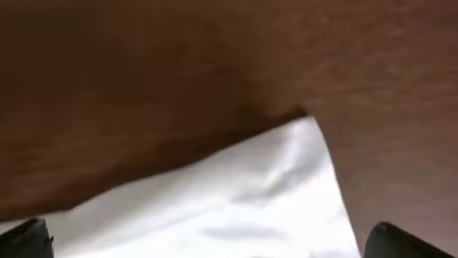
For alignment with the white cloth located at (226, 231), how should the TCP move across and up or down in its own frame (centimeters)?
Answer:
0.8 to the right, 3.8 down
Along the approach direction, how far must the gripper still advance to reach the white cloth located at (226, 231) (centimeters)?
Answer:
4.2
